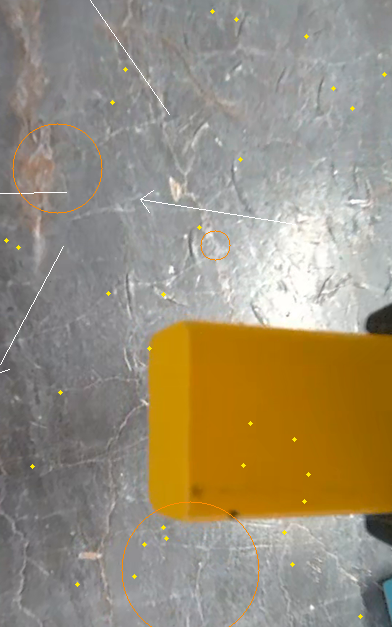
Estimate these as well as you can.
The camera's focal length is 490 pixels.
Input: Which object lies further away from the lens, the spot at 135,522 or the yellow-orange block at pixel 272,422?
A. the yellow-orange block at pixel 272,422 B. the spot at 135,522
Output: B.
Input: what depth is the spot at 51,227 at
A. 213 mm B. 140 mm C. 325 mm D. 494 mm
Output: B.
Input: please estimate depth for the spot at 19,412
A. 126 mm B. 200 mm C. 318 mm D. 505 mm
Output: A.
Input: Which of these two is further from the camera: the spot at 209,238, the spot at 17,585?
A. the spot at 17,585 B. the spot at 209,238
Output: B.
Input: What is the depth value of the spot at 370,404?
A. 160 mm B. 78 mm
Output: B.
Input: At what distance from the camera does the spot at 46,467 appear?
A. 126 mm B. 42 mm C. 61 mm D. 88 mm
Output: A.
